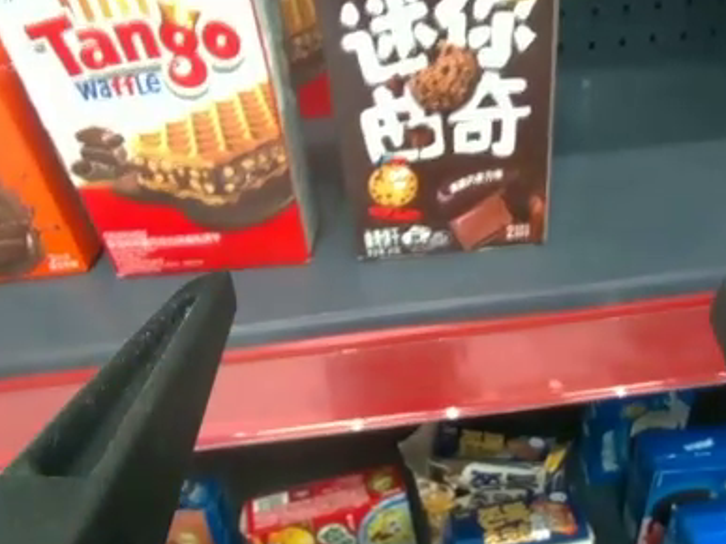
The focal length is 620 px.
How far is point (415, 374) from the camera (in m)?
0.26
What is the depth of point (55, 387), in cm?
25.0
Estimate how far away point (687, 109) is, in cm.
42.5
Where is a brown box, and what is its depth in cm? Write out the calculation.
Position in the image: (438, 53)
Edges: (338, 122), (550, 122)
Size in the image = 550 - 338 = 212 px
True size ≈ 8.9 cm
Distance = focal length · true size / size in the image = 620 · 8.9 / 212 = 26.0 cm
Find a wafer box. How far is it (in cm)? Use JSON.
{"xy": [151, 70], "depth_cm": 23.8}
